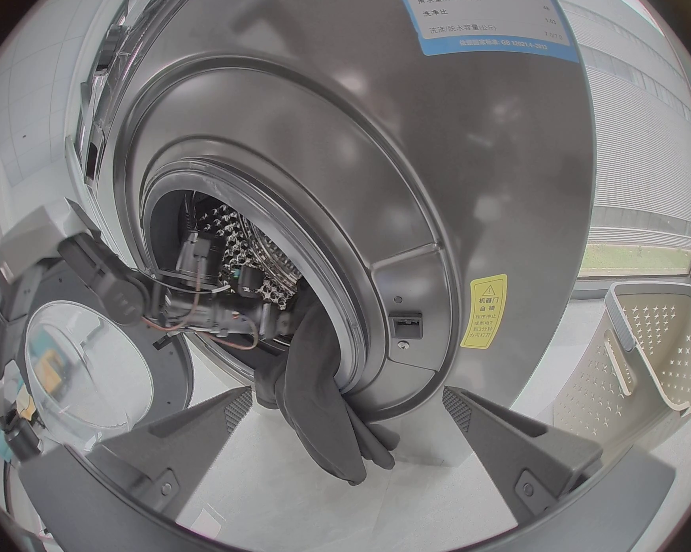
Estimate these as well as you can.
[INFO] distance from camera to the surface at column 176, row 346: 11.5 inches.
[INFO] the surface at column 272, row 168 camera distance: 4.2 inches.
[INFO] the surface at column 379, row 259 camera depth: 4.6 inches.
